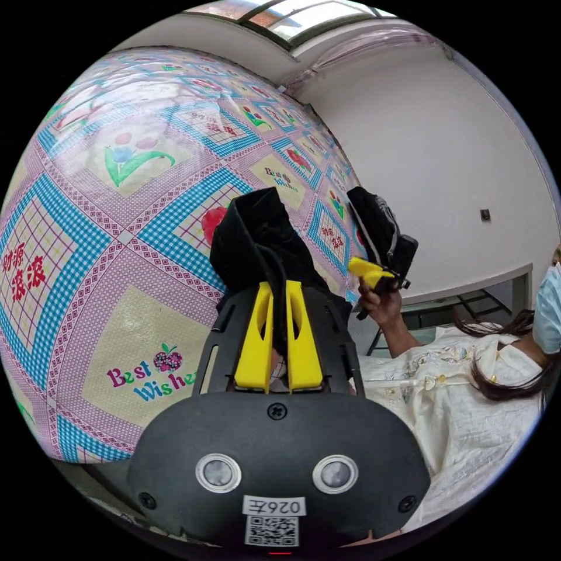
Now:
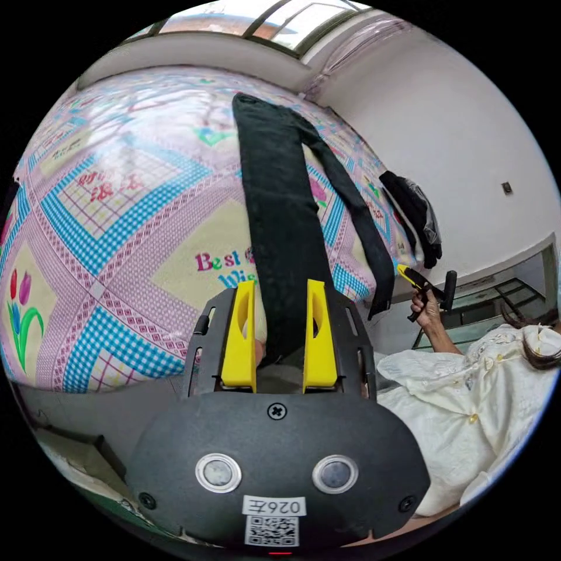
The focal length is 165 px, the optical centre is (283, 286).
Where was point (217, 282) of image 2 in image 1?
[133, 394]
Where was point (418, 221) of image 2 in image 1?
[383, 244]
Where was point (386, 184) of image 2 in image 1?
[353, 202]
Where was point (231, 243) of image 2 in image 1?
[137, 351]
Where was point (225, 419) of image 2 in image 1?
on the gripper
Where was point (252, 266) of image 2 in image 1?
[164, 372]
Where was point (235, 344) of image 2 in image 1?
moved
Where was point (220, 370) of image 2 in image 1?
on the gripper
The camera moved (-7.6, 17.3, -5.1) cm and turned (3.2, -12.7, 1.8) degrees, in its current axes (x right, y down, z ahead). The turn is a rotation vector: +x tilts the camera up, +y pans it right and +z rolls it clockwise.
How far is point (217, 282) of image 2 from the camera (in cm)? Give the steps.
In image 1: (133, 394)
Lens distortion: too large to triangulate
Depth ≈ 22.7 cm
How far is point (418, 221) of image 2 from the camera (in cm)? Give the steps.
In image 1: (383, 244)
Lens distortion: too large to triangulate
Depth ≈ 73.1 cm
